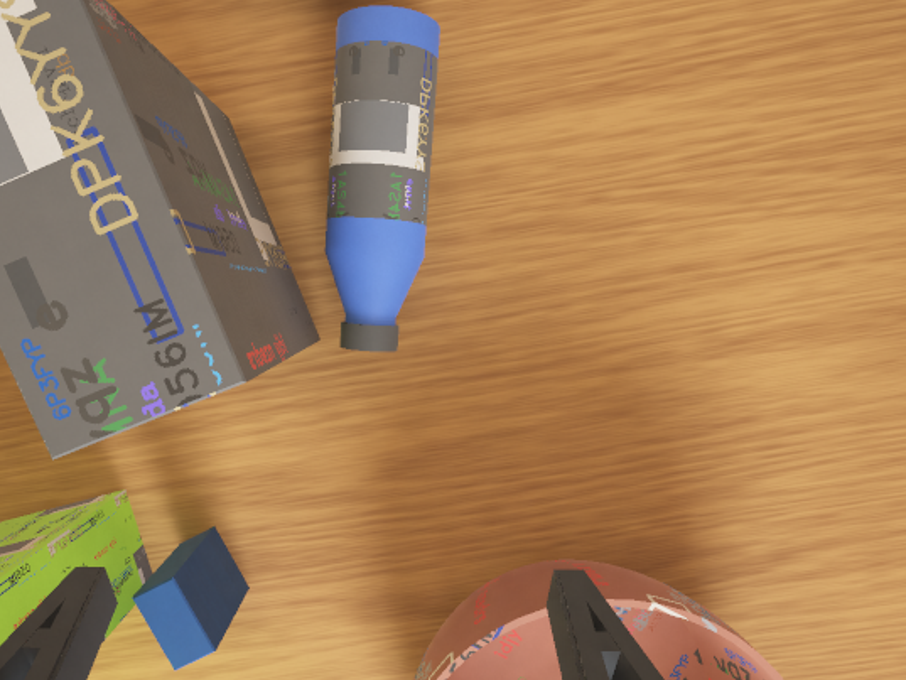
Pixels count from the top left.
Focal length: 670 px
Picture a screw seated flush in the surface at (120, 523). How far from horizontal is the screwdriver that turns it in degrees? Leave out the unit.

0

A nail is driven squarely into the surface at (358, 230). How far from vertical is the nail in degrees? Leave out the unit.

17

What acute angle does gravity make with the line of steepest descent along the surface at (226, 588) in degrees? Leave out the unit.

0

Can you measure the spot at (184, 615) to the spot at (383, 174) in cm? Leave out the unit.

23

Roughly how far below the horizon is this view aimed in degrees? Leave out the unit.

84

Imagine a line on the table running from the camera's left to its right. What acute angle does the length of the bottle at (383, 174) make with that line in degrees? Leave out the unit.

86

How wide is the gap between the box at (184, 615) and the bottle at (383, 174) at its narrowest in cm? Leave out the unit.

13

